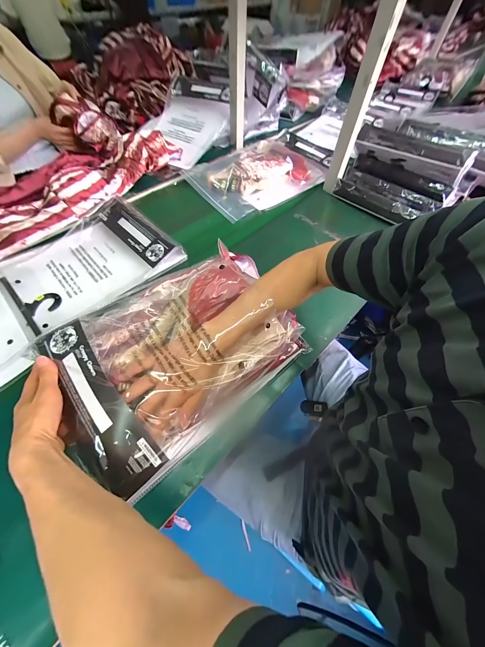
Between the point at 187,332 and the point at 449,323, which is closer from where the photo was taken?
the point at 449,323

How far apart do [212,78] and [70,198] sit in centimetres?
80.1

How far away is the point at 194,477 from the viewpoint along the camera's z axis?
0.360 metres

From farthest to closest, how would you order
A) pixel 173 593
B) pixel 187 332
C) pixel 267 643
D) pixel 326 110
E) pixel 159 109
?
pixel 159 109
pixel 326 110
pixel 187 332
pixel 173 593
pixel 267 643

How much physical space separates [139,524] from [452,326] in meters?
0.332

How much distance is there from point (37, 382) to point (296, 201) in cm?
78.3

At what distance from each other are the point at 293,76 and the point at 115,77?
38.40 inches

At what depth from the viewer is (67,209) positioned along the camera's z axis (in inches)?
25.16

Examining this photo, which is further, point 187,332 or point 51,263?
point 51,263

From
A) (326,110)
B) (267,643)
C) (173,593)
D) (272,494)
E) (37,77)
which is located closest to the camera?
(267,643)

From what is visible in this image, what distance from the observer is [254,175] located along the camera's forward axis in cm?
74.8

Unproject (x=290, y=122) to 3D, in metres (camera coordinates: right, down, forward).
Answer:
(0.223, -0.941, 1.088)

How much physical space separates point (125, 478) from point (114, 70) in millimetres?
1926

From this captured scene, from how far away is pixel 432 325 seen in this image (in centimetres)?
21.1

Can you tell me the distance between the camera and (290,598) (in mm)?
794

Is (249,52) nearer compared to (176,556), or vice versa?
(176,556)

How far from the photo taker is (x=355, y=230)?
2.207 feet

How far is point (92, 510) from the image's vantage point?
21.7cm

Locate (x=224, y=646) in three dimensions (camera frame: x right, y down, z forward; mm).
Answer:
(-10, 183, 131)

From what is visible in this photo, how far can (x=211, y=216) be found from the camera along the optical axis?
70.8 cm

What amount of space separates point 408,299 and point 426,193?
62.9 centimetres

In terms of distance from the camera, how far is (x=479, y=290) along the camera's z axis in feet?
0.616

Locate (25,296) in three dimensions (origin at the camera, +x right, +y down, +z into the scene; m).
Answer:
(-0.487, -0.061, 0.522)
